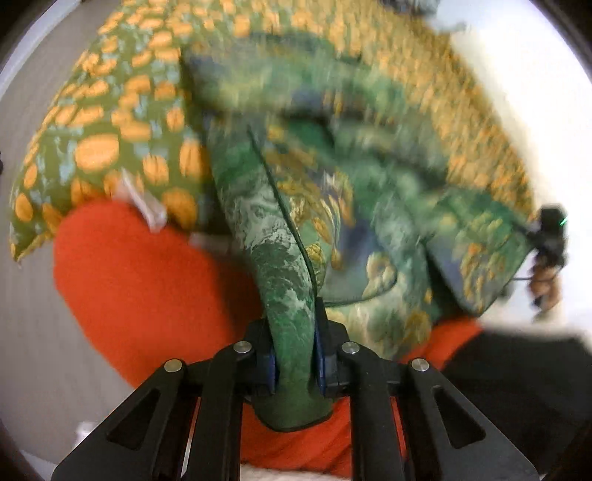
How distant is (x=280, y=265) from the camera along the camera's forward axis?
0.092 m

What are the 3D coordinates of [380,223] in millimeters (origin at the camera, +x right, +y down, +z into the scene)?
(66, -16, 165)

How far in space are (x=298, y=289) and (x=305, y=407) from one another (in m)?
0.049

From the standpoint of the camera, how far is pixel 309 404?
0.075m

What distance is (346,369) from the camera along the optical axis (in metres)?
0.066

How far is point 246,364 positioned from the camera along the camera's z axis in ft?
0.222

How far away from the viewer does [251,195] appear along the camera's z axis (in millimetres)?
111

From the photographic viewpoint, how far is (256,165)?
4.64 inches

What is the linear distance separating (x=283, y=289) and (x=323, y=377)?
3.6 cm

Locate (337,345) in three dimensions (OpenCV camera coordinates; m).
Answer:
(0.015, 0.036, 0.075)

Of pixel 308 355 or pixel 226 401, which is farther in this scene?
pixel 308 355

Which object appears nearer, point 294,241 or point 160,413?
point 160,413

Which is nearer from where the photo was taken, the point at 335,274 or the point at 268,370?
the point at 268,370

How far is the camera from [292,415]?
72mm

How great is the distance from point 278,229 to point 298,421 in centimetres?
8.5

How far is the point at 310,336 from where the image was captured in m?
0.079

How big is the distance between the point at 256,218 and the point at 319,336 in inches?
2.39

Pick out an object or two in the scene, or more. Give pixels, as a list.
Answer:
- red cushion (148, 289)
